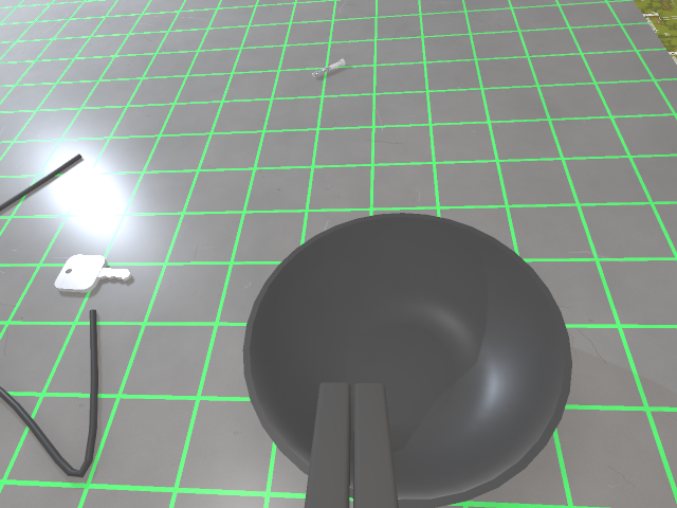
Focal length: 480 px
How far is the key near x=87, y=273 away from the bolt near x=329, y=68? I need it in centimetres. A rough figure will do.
26

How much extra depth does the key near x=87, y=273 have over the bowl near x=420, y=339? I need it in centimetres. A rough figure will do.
5

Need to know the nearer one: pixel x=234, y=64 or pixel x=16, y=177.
pixel x=16, y=177

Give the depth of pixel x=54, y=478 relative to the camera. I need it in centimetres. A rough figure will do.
23

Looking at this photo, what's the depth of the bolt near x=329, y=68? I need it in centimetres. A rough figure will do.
42

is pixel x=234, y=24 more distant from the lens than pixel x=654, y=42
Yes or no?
yes

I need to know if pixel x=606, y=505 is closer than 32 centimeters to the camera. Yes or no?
yes

